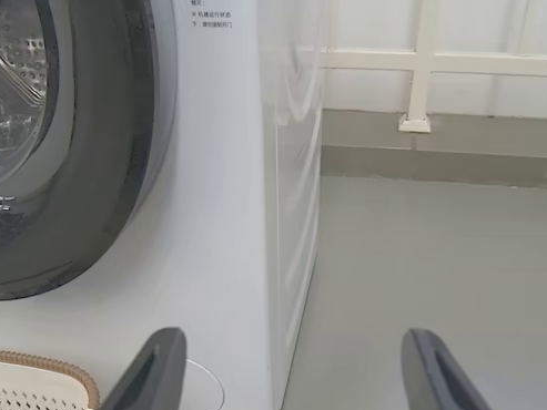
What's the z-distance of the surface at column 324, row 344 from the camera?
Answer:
0.748 metres.
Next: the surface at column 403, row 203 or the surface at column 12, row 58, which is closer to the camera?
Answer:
The surface at column 12, row 58.
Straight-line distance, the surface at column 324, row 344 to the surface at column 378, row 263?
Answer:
0.227 metres.
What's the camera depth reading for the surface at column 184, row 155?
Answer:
0.436 metres.
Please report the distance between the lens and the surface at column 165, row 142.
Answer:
0.419 metres.
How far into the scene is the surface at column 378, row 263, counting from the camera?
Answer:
0.925 metres.
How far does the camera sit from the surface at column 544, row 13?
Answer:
1.160 metres.
